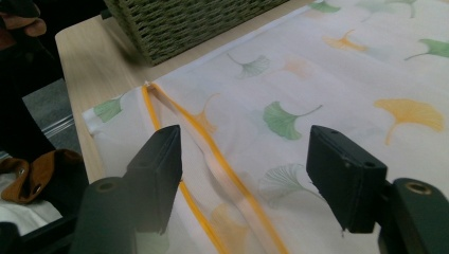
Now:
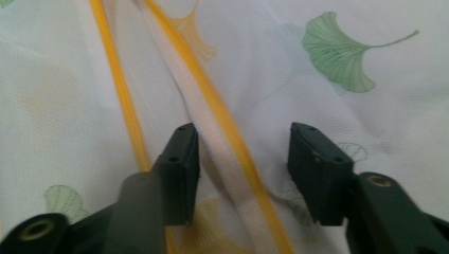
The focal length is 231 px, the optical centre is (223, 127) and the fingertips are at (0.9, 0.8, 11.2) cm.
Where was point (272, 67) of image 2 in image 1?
[247, 132]
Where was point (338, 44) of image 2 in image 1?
[281, 117]
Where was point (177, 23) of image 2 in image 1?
[195, 117]
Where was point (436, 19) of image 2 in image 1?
[330, 98]
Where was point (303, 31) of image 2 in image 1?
[262, 112]
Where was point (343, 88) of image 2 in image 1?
[286, 138]
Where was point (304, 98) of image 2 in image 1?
[266, 146]
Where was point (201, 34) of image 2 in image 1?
[209, 121]
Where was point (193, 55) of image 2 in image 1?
[205, 131]
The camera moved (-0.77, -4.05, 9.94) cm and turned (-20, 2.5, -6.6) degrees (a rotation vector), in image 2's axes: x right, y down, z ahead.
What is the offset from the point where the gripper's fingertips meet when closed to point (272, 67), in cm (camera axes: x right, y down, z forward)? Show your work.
In image 1: (247, 132)
Lens distortion: small
Corrected for the turn = (247, 132) rotated by (20, -2.5, 6.6) degrees = (242, 51)
Shift in x = 242 − 272 = -30 px
Pixels from centre = 242 − 223 = 19 px
Depth = (focal length × move right − pixels from centre × move ahead) ÷ shift = (231 × (-0.77) − 19 × 9.94) ÷ (-30) = (-177.87 − 188.86) ÷ (-30) = -366.73 ÷ (-30) = 12.2 cm
Right of the camera = (x − centre x) × depth ÷ focal length = (272 − 223) × 12.2 ÷ 231 = 2.6 cm
Down from the camera = (y − centre y) × depth ÷ focal length = (67 − 127) × 12.2 ÷ 231 = -3.2 cm
From the fingertips = (right, down, depth) − fingertips = (2.6, -3.2, 12.2) − (0.9, 0.8, 11.2) = (1.7, -4.0, 1.0) cm
Would the fingertips close on that exact spot? no
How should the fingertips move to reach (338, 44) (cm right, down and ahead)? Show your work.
In image 1: (281, 117)
Lens distortion: small
Corrected for the turn = (281, 117) rotated by (20, -2.5, 6.6) degrees = (280, 39)
Shift in x = 280 − 338 = -58 px
Pixels from centre = 280 − 223 = 57 px
Depth = (focal length × move right − pixels from centre × move ahead) ÷ shift = (231 × (-0.77) − 57 × 9.94) ÷ (-58) = (-177.87 − 566.58) ÷ (-58) = -744.45 ÷ (-58) = 12.8 cm
Right of the camera = (x − centre x) × depth ÷ focal length = (338 − 223) × 12.8 ÷ 231 = 6.4 cm
Down from the camera = (y − centre y) × depth ÷ focal length = (44 − 127) × 12.8 ÷ 231 = -4.6 cm
From the fingertips = (right, down, depth) − fingertips = (6.4, -4.6, 12.8) − (0.9, 0.8, 11.2) = (5.5, -5.4, 1.6) cm
Would the fingertips close on that exact spot? no
